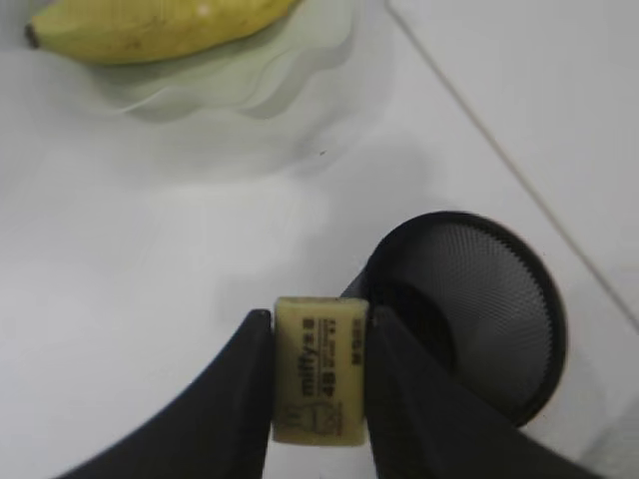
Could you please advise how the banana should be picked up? Gently, to avoid bruising it.
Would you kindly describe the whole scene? The view looks down on a white surface, with two dark gripper fingers at the bottom holding a small yellowish block marked "miffy" and "4B". An open black mesh-like container is to the right, and a pale wavy-edged dish holding a banana is at the upper left. A thin pale line runs diagonally across the right side.
how wide would u say the pale yellow eraser at (x=318, y=370) is
Use a full sentence. A gripper closing on the pale yellow eraser at (x=318, y=370) needs an opening of about 2.0 centimeters.
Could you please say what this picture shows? A black gripper holds a small yellowish block printed with lettering above a white surface, near a round black container and a dish with yellow fruit.
